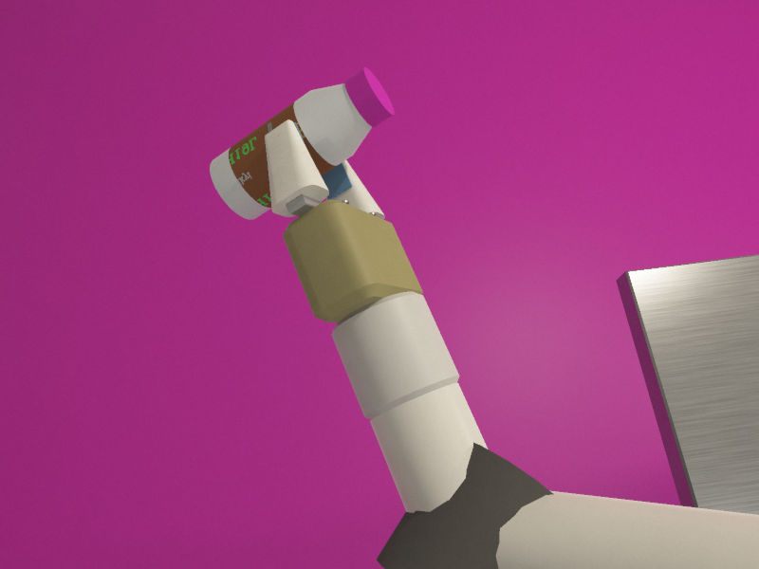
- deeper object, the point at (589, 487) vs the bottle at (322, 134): the point at (589, 487)
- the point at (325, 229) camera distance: 304 millimetres
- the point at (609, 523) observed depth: 257 millimetres
